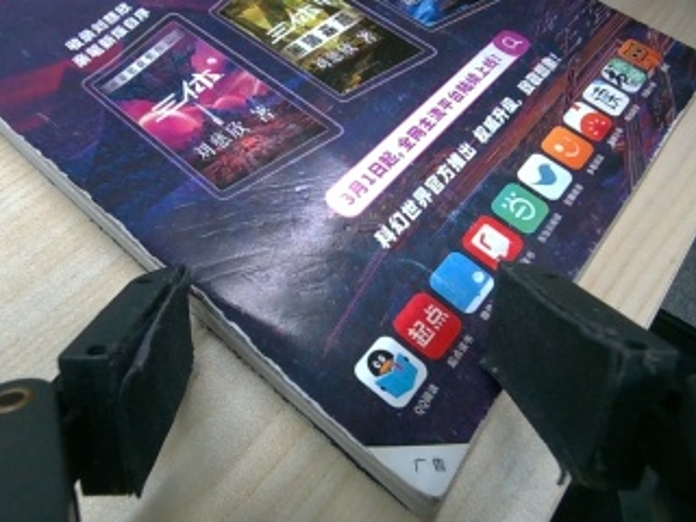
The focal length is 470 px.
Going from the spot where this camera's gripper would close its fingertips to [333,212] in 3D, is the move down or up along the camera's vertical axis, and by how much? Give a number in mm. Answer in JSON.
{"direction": "up", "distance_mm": 20}

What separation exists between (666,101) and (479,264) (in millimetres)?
106

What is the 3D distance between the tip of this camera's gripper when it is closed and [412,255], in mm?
19

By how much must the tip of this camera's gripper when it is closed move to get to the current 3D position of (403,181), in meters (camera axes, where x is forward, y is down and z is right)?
(0.014, -0.029, 0.016)

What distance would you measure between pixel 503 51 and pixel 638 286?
84 mm

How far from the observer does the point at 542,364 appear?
3.12 inches

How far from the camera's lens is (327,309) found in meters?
0.095

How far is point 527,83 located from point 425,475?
12.2 cm

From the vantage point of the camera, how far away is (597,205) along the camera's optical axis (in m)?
0.138

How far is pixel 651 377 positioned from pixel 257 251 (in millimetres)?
78

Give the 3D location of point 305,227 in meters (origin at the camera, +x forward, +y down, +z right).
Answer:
(0.110, -0.008, -0.010)

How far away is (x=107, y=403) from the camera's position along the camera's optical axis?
58 mm

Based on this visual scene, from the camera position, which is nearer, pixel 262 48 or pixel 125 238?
pixel 125 238

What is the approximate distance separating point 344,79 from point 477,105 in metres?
0.041

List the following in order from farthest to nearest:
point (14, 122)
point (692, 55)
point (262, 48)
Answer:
1. point (692, 55)
2. point (262, 48)
3. point (14, 122)

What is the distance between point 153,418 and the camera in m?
0.069

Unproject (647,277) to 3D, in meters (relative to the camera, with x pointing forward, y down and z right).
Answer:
(0.136, 0.004, 0.081)

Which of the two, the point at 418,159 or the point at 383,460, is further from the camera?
the point at 418,159

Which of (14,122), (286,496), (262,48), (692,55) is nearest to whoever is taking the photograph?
(286,496)

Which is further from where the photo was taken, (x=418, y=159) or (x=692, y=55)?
(x=692, y=55)

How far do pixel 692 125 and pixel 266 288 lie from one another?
0.520 ft

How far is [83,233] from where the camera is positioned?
4.42 inches

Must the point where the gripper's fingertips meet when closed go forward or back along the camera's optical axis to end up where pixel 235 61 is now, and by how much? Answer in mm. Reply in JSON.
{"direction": "forward", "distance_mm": 25}

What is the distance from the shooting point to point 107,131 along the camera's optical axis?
0.392 ft

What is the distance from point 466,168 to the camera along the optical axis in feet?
0.441

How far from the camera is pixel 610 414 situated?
0.067 metres

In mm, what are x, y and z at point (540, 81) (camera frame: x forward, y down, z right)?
(156, -57, 61)
